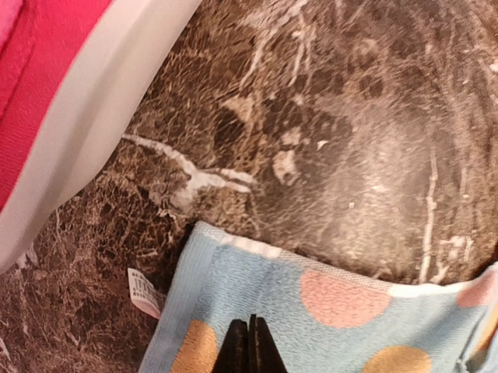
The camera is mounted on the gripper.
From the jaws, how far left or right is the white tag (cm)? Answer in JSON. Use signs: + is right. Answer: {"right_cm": -5.3}
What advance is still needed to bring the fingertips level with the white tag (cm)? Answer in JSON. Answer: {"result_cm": 2.7}
